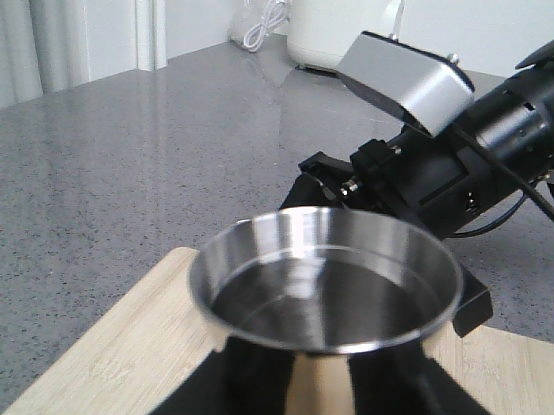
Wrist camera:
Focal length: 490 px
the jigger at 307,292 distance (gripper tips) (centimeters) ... 2
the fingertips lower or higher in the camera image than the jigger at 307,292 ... lower
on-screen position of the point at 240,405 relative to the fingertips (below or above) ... below
